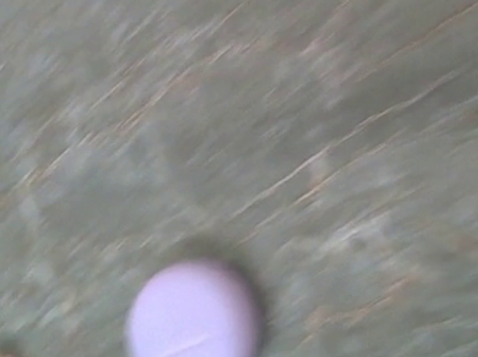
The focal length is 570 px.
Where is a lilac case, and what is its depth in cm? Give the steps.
Position in the image: (191, 331)
Edges: (126, 336), (263, 323)
Size in pixels = sqrt((263 - 126)^2 + (336 - 323)^2) = 138 px
True size ≈ 5.2 cm
Distance = focal length * true size / size in pixels = 570 * 5.2 / 138 = 21.5 cm
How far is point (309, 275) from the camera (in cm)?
20.8
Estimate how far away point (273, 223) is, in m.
0.216
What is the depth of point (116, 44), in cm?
25.5
